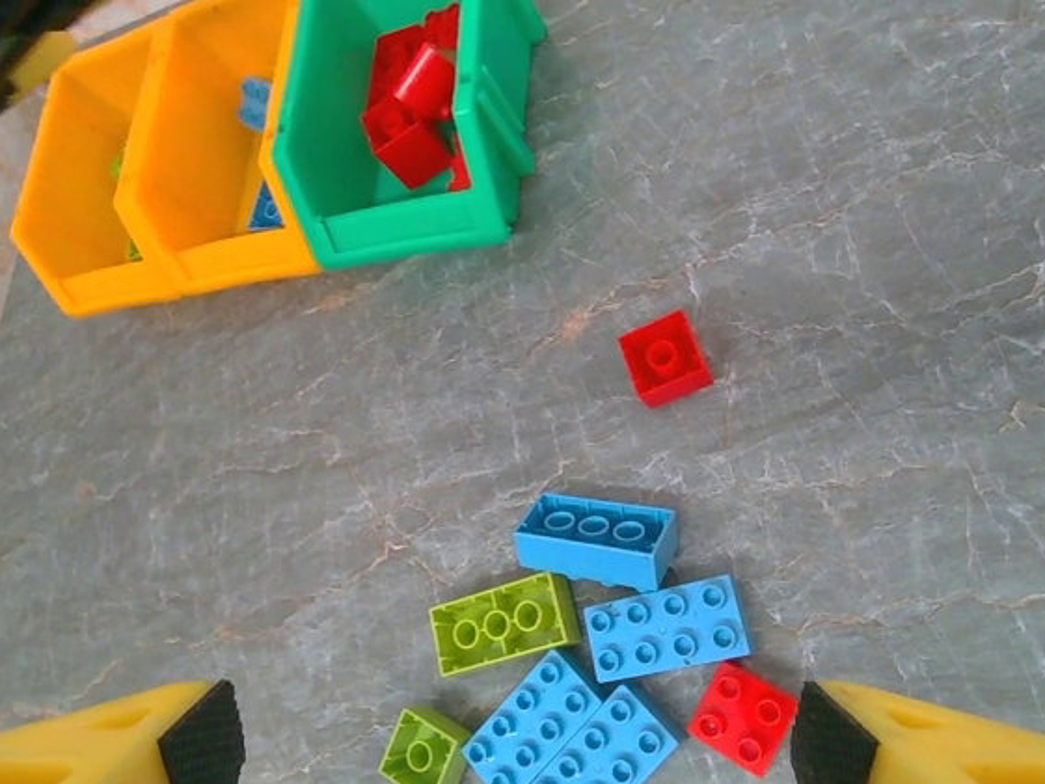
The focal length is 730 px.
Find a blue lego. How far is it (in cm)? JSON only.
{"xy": [619, 544], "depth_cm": 30.5}
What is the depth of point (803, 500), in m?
0.30
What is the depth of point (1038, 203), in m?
0.29
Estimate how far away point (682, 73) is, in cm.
37.9
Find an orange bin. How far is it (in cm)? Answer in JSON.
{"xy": [67, 228], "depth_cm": 52.1}
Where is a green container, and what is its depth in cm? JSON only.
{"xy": [362, 218], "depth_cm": 39.1}
